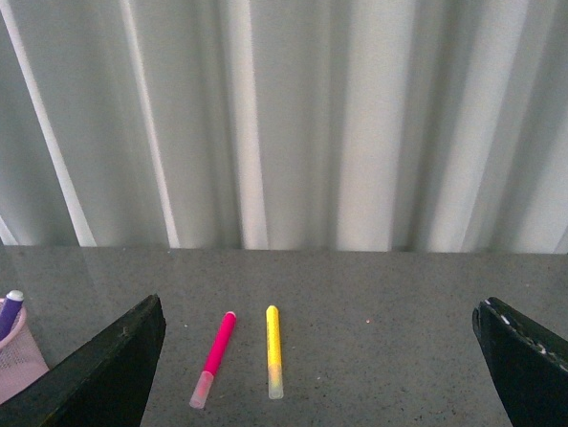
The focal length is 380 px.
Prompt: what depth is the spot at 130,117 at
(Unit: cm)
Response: 60.2 cm from the camera.

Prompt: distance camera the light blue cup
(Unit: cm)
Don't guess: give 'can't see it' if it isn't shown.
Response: can't see it

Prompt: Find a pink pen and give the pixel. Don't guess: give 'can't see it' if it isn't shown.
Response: 216,356

